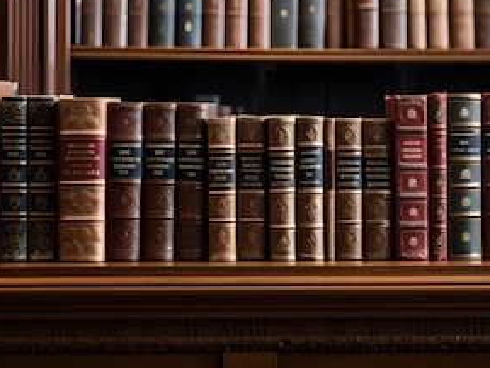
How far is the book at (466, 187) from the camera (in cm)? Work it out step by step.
Edge pixels: (465, 92), (464, 259)
True size ≈ 28.7 cm
Apparent size = √((465 − 464)² + (259 − 92)²) = 167 px
Focal length ≈ 1380 px
Depth = focal length × true size ÷ apparent size = 1380 × 28.7 ÷ 167 = 237.2 cm
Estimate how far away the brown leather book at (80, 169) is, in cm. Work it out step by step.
Edge pixels: (83, 97), (83, 262)
True size ≈ 28.0 cm
Apparent size = 262 − 97 = 165 px
Depth = focal length × true size ÷ apparent size = 1380 × 28.0 ÷ 165 = 234.2 cm
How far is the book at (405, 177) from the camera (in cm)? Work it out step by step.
Edge pixels: (406, 95), (408, 260)
True size ≈ 28.2 cm
Apparent size = √((408 − 406)² + (260 − 95)²) = 165 px
Depth = focal length × true size ÷ apparent size = 1380 × 28.2 ÷ 165 = 235.9 cm
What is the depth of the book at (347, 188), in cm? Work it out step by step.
Edge pixels: (349, 117), (349, 260)
True size ≈ 24.5 cm
Apparent size = 260 − 117 = 143 px
Depth = focal length × true size ÷ apparent size = 1380 × 24.5 ÷ 143 = 236.4 cm
